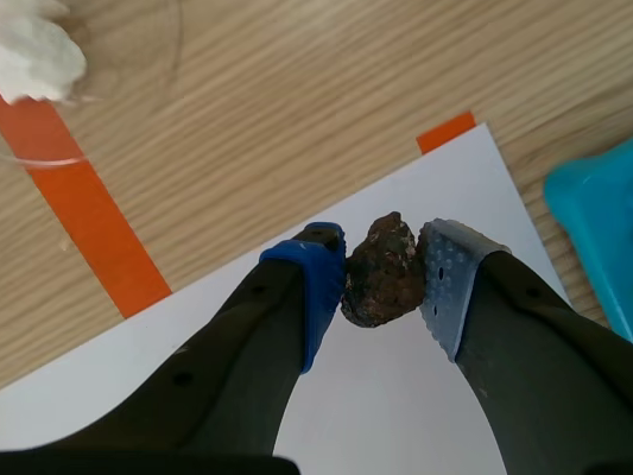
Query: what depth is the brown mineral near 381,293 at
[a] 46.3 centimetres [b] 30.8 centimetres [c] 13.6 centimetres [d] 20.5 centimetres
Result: c
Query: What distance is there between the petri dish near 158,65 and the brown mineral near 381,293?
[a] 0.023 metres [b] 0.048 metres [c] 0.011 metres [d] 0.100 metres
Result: d
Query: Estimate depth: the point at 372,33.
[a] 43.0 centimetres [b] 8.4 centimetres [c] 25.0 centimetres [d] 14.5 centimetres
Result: d
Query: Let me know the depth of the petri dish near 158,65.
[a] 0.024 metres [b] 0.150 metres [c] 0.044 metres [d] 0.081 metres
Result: b
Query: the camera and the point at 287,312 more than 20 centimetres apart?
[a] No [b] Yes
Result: a
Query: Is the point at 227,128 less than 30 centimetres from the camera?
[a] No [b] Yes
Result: b
